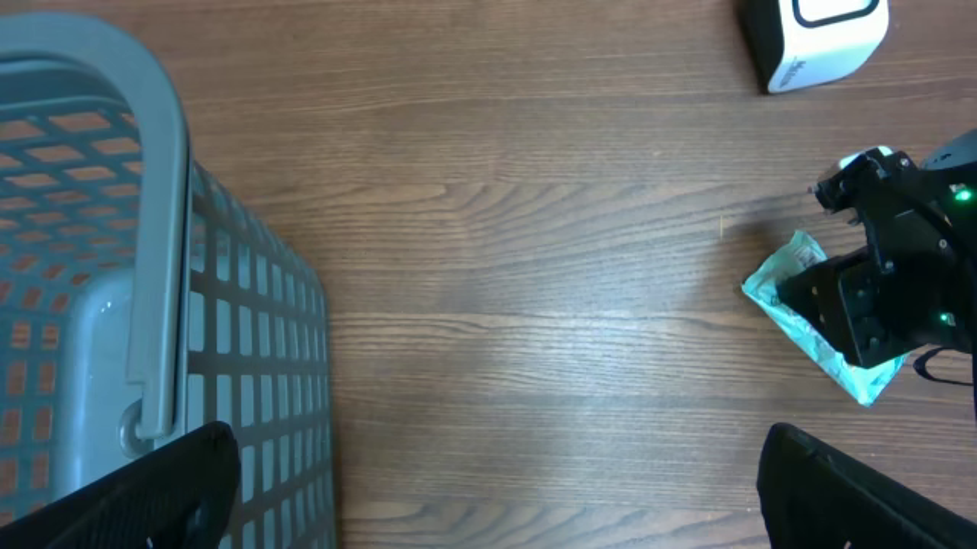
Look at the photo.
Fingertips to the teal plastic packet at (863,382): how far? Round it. 16 inches
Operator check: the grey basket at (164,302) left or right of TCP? left
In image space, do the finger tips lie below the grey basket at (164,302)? yes
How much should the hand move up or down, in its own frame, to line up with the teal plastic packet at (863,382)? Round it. down by 7 inches
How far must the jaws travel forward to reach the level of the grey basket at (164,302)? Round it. 3 inches
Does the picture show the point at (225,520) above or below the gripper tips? below
